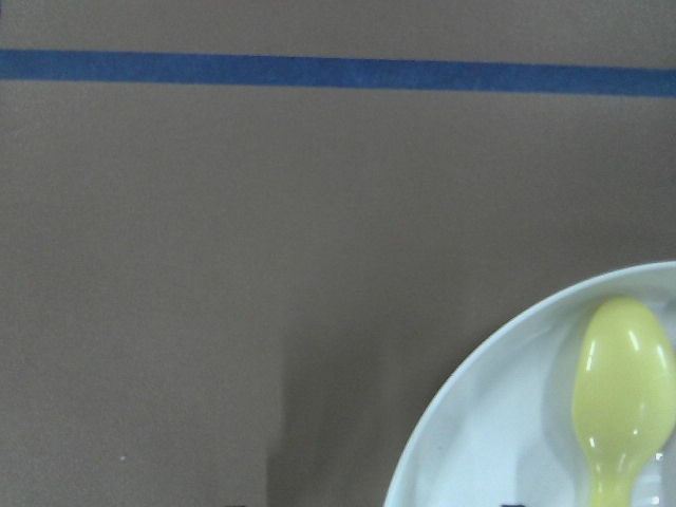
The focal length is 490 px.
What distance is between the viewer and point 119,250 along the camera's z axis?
0.161 m

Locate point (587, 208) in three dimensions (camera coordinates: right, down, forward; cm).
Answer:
(8.4, -1.6, 16.5)

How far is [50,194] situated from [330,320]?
0.331 feet

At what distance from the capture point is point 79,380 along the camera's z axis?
0.161 metres

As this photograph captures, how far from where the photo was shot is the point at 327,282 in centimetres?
16.3

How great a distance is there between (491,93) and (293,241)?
8.3 cm

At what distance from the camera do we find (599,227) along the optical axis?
0.165 m

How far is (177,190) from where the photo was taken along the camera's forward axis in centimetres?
16.2

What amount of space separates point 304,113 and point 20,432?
141 mm

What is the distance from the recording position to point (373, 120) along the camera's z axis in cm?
16.3

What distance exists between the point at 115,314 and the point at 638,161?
0.182 meters

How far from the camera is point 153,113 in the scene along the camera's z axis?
16.2 cm

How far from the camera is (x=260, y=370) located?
0.162 metres

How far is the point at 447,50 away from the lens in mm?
164

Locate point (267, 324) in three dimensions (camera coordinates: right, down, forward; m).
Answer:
(-0.023, 0.023, 0.162)

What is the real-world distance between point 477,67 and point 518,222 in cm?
5.4

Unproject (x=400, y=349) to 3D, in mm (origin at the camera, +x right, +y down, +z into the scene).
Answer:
(21, 31, 163)

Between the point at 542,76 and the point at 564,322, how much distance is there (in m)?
0.082
